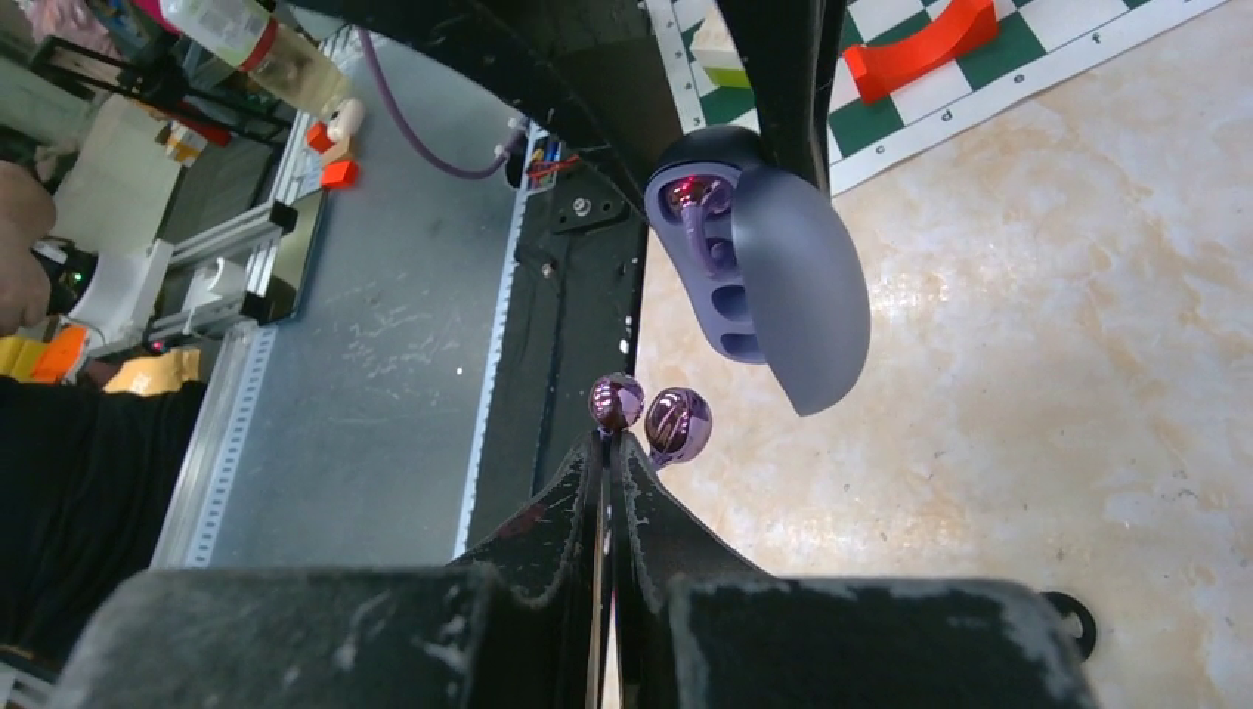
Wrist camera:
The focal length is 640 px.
[request] What depth does the camera see the small orange plastic block at (337, 173) at? Roughly is fine.
[reply] 710mm
[request] The lilac earbud at (680, 414) — how wide is it in reality? Roughly is fine.
[reply] 16mm
